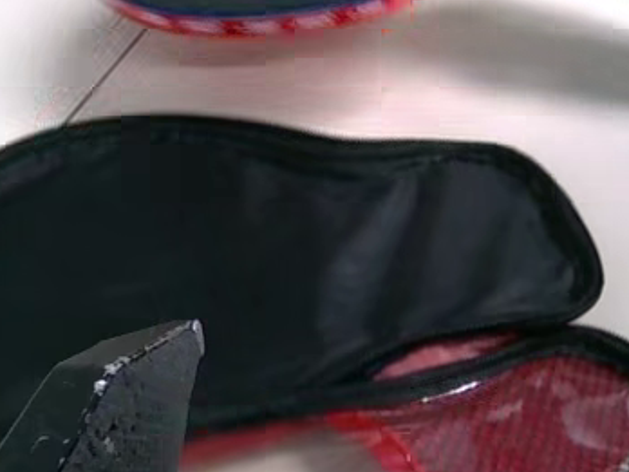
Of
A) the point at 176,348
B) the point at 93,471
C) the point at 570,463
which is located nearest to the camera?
the point at 93,471

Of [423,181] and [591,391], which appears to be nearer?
[591,391]

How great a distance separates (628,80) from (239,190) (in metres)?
0.220

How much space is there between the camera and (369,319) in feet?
0.848

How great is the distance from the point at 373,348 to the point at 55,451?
0.191 meters

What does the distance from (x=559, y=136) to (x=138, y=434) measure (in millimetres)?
306

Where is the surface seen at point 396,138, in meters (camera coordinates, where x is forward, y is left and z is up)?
(0.340, -0.039, 0.046)

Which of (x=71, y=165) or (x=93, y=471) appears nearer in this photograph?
(x=93, y=471)

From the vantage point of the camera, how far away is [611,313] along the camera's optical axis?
0.269m

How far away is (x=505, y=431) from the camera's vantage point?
228mm

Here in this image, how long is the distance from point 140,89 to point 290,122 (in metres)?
0.079

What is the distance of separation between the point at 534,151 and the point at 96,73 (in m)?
0.221

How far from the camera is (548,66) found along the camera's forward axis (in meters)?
0.383

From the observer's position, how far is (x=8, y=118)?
1.160ft

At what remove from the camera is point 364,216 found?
0.295m

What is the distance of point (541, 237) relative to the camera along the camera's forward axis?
0.284 meters

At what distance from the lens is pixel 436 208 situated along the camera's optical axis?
0.974ft

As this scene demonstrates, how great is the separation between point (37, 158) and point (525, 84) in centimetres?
23.7

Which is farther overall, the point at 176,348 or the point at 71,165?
the point at 71,165

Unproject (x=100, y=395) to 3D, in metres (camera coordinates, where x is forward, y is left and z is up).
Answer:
(0.071, 0.021, -0.016)

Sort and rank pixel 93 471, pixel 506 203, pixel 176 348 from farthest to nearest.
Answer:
pixel 506 203, pixel 176 348, pixel 93 471

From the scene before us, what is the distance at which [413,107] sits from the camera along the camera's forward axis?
0.356 metres

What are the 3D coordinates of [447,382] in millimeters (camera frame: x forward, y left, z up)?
(238, -45, -50)
